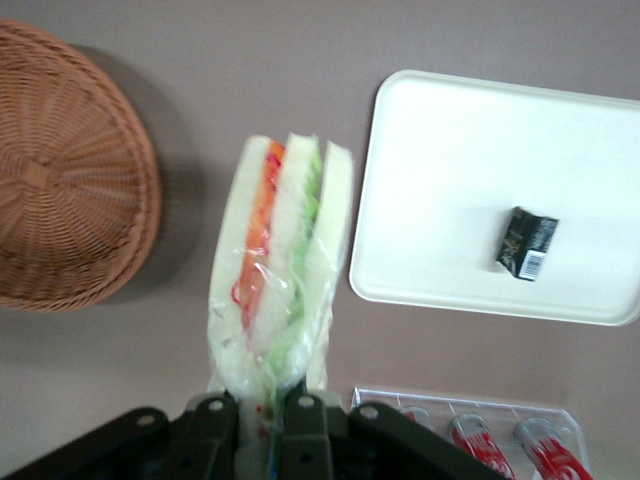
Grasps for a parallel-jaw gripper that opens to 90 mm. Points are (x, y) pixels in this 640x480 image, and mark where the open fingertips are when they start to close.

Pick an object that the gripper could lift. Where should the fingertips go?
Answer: [[488, 250], [555, 236]]

